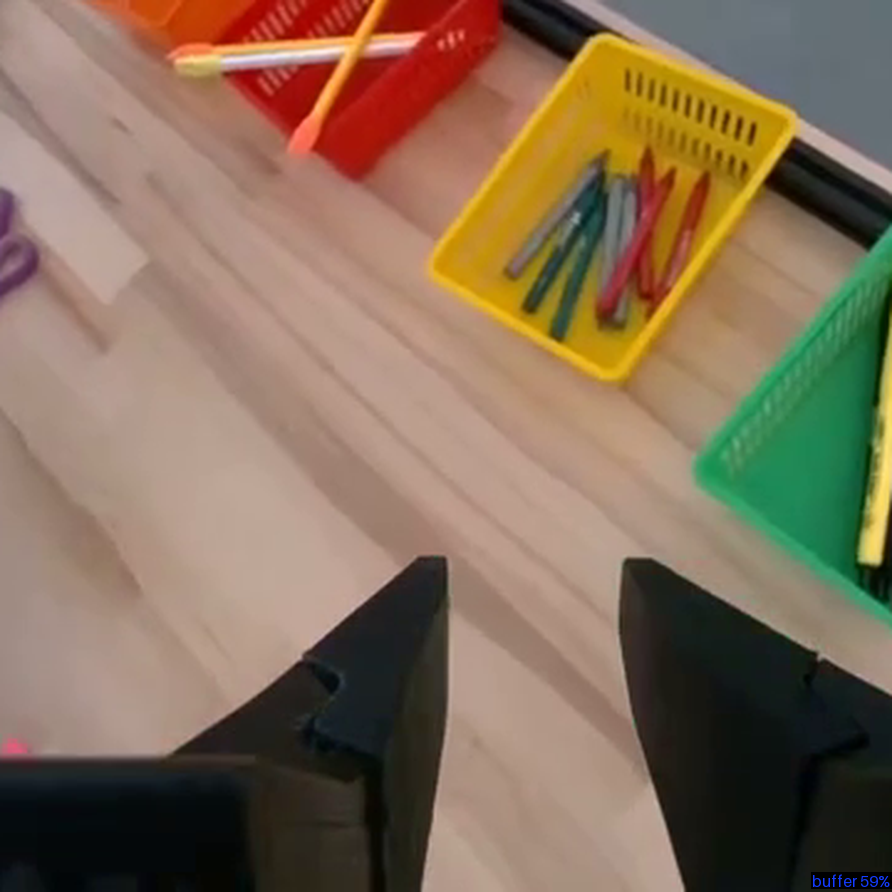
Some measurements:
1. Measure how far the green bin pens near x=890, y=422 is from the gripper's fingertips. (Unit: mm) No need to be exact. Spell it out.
Two hundred ninety millimetres
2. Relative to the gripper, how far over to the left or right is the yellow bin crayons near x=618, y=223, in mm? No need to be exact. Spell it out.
Sixty-nine millimetres to the right
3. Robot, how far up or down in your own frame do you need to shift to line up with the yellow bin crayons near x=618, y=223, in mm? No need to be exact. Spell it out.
Eighteen millimetres up
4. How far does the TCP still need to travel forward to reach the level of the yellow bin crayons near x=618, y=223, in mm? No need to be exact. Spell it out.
Three hundred forty-two millimetres
